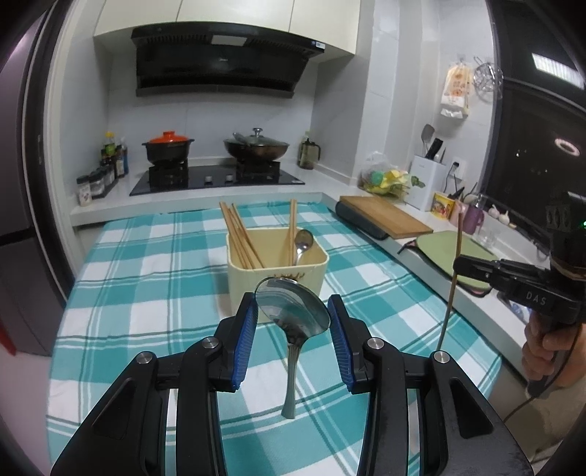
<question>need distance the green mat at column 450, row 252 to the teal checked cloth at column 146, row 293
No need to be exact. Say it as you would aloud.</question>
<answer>Seven hundred seventy-nine millimetres.</answer>
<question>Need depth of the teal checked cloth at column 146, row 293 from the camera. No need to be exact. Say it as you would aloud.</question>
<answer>Three hundred eighty-three millimetres.</answer>
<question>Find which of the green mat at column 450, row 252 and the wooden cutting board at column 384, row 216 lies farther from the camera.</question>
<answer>The wooden cutting board.</answer>
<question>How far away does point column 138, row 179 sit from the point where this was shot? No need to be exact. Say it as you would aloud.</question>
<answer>Eight hundred fifty-two millimetres.</answer>
